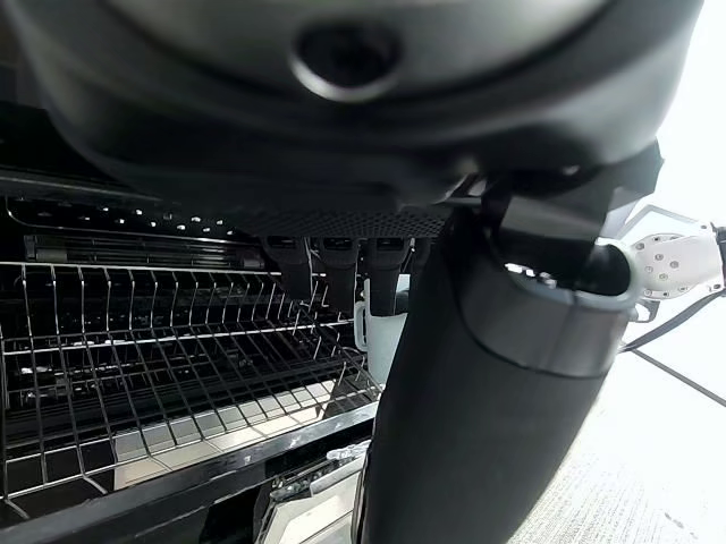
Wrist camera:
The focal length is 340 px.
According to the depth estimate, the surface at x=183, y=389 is 0.331 meters from the camera.
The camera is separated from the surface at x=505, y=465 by 0.075 meters.
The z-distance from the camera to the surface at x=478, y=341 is 0.068 meters.
